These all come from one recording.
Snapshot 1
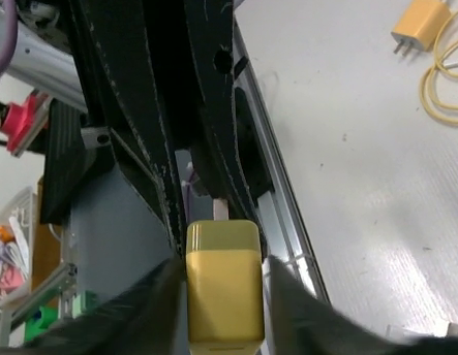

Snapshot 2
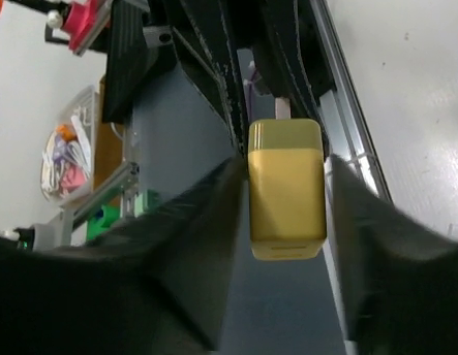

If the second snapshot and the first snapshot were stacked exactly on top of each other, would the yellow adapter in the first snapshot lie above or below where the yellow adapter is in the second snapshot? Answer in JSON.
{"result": "below"}

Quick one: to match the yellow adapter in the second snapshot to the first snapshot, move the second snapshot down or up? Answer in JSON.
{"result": "down"}

